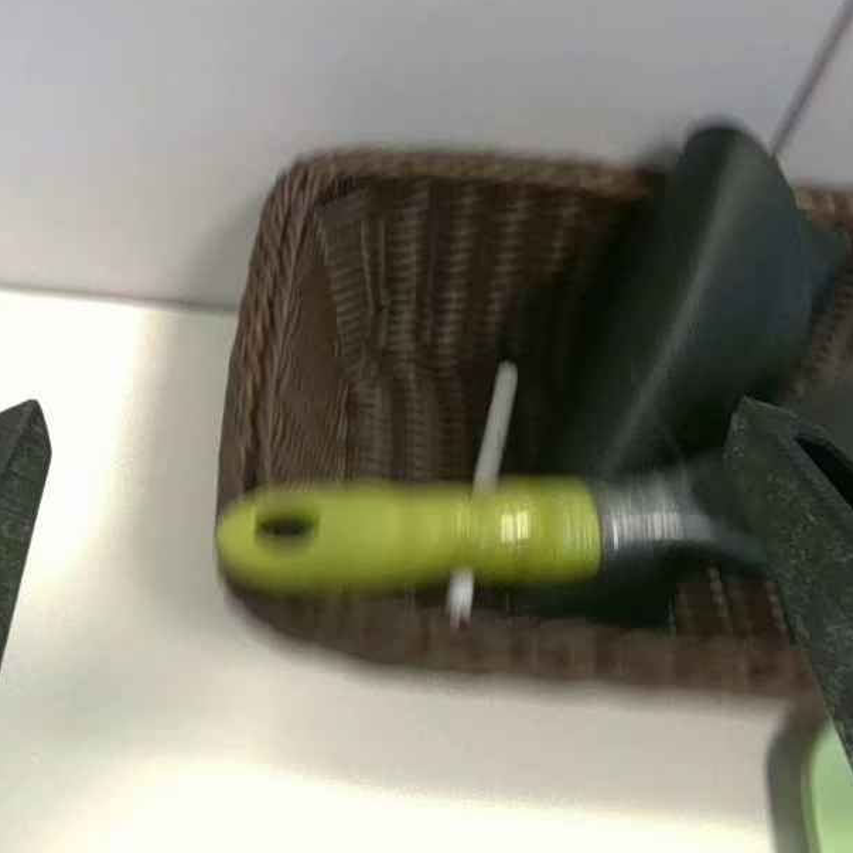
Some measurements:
- Does the dark basket at pixel (423,255) have to move farther from or closer to the camera to get to the yellow-green handle?
= closer
- Is the yellow-green handle wider than a width of 0.5in?
= Yes
- To put the dark basket at pixel (423,255) at the yellow-green handle, which way in the frame must it move? Answer with up or down.
= down
